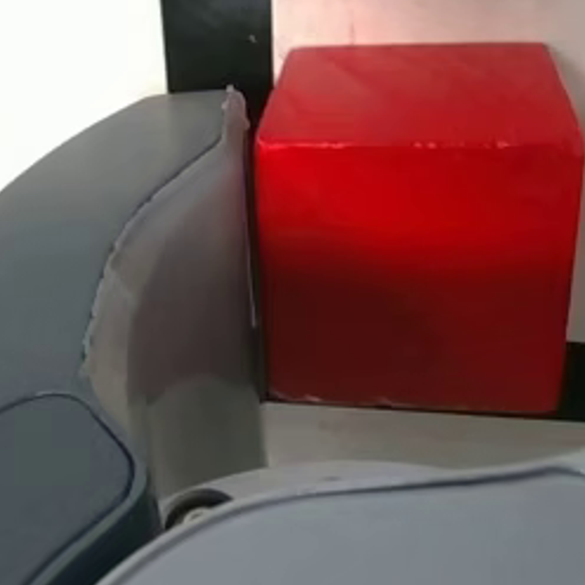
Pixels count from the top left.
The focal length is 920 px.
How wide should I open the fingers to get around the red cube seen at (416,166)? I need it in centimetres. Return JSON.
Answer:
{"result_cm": 3.9}
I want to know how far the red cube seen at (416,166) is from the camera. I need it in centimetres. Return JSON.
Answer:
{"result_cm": 11.2}
